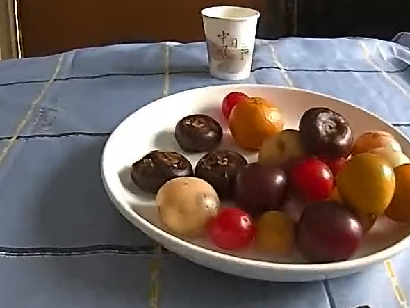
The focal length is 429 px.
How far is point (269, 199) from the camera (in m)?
0.277
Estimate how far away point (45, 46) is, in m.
1.285
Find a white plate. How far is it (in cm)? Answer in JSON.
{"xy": [134, 125], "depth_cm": 36.6}
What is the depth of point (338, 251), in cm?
23.5
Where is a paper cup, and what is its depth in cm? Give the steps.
Location: (230, 42)
Endpoints: (205, 42), (255, 42)
Apparent size = 255 - 205 = 50 px
Actual size ≈ 6.2 cm
Depth = focal length · actual size / apparent size = 429 · 6.2 / 50 = 53.2 cm
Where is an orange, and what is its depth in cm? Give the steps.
Location: (254, 121)
Endpoints: (234, 139), (273, 105)
Apparent size = √((273 - 234)² + (139 - 105)²) = 52 px
Actual size ≈ 4.5 cm
Depth = focal length · actual size / apparent size = 429 · 4.5 / 52 = 37.1 cm
